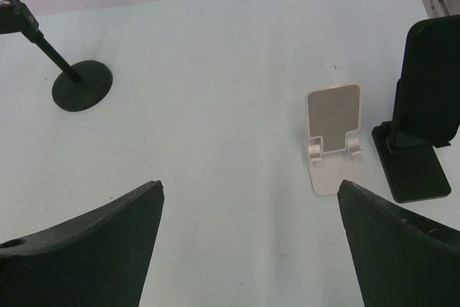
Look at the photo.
<question>Forward gap along the tool axis between gripper tips and the white stand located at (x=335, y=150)? Use inches.</question>
<answer>6.7 inches.</answer>
<question>What direction, left or right, puts the gripper in line with the phone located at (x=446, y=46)?</question>
<answer>Right.</answer>
<question>Is the white stand right of the gripper or left of it?</question>
<answer>Right.</answer>
<question>Along the gripper's forward direction, how far do the fingertips have left to the phone? Use inches.</question>
<answer>7.0 inches.</answer>
